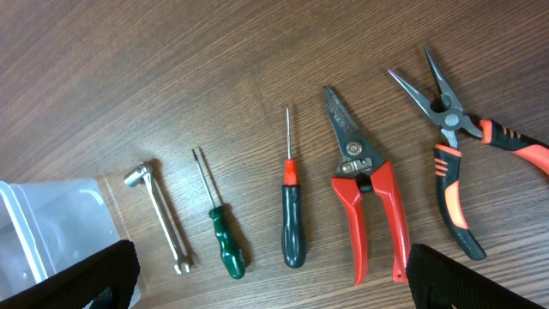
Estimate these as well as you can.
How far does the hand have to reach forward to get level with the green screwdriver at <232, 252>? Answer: About 13.4 centimetres
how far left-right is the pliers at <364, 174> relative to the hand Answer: Right 7.7 centimetres
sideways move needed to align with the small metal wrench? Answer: Left 14.5 centimetres
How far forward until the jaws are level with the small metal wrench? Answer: About 19.3 centimetres
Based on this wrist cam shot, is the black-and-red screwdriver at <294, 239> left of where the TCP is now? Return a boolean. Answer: False
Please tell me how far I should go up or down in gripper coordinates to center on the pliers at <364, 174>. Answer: Down 4.1 centimetres
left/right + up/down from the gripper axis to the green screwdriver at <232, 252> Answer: Left 4.0 centimetres and down 12.9 centimetres
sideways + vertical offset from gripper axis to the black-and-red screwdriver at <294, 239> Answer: Right 1.9 centimetres and down 10.0 centimetres
